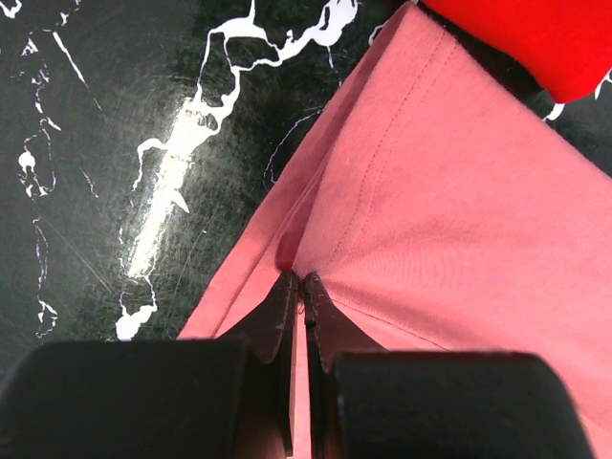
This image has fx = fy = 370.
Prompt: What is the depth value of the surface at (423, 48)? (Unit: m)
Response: 0.140m.

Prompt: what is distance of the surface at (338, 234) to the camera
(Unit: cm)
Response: 16.2cm.

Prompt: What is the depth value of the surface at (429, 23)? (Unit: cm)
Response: 13.7cm.

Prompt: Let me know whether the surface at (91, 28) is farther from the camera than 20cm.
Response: No.

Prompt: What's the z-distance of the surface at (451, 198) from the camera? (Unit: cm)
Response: 16.5cm.

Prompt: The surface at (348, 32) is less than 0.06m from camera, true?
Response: No.

